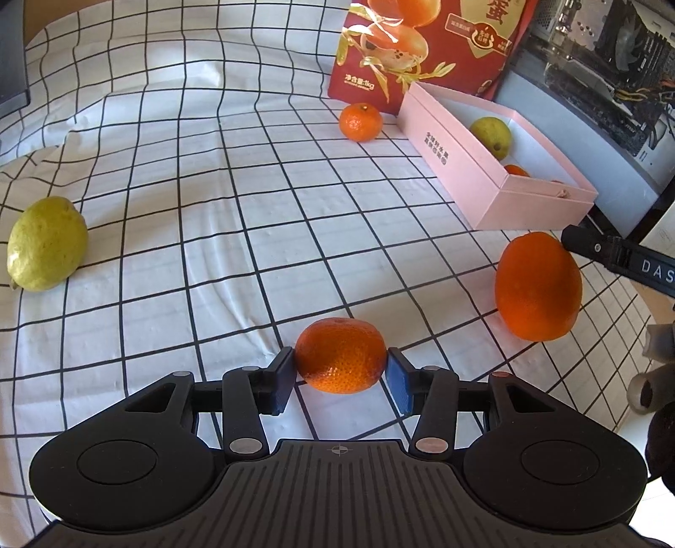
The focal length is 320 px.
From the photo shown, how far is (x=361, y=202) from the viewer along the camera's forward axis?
265 mm

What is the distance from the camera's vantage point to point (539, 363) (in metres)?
0.202

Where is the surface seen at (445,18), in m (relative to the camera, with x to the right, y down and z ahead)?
(0.134, -0.323, 0.276)

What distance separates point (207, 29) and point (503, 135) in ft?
1.318

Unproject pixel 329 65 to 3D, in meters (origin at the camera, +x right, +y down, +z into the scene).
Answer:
(-0.012, -0.306, 0.380)

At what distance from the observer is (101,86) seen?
23.9 centimetres

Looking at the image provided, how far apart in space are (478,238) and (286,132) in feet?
0.740

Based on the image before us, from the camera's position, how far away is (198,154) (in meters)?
0.266

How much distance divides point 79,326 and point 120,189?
13.4 cm

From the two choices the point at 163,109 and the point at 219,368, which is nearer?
the point at 219,368

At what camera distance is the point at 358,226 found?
246 millimetres

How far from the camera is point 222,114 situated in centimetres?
31.8

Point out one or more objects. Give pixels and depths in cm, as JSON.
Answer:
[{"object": "checked cloth", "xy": [177, 202], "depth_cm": 22.5}, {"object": "small mandarin", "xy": [340, 355], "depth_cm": 12.6}]

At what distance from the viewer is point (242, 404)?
0.077 m

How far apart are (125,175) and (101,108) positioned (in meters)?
0.110

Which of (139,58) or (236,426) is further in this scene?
(139,58)

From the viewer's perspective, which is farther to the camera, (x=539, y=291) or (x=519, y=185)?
(x=519, y=185)

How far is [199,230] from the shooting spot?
0.701 feet
